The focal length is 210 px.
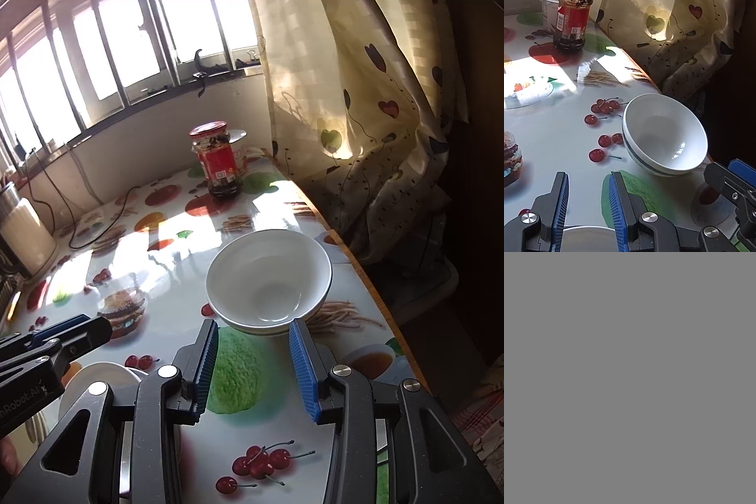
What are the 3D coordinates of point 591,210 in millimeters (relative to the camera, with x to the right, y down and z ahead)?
(-39, 93, 210)

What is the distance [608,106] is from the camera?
31.6cm

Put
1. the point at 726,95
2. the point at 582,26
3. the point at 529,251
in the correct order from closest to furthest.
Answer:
the point at 529,251 < the point at 582,26 < the point at 726,95

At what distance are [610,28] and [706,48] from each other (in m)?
0.285

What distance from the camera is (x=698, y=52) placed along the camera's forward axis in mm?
558

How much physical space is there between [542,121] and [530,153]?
0.052 meters

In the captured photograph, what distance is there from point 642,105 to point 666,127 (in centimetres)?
4.7

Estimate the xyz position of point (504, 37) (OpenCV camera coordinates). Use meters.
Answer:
(-0.259, -0.196, 0.352)

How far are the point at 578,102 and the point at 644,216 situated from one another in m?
0.244

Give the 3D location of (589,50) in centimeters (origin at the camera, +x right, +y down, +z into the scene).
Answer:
(-8.0, -15.8, 40.3)

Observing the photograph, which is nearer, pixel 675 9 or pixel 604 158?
pixel 604 158

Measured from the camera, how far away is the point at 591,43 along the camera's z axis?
0.423m

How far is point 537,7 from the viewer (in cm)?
46.4

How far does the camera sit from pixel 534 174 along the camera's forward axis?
0.690 feet

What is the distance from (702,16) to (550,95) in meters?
0.533

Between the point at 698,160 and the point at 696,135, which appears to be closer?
the point at 698,160

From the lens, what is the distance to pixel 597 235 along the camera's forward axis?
0.138 metres

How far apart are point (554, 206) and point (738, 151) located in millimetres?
945

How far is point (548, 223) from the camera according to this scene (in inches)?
2.78

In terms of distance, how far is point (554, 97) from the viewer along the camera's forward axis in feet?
0.952

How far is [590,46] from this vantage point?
16.35 inches

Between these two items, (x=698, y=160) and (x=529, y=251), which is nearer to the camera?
(x=529, y=251)

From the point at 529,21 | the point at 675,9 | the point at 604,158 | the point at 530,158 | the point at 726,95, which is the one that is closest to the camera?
the point at 530,158
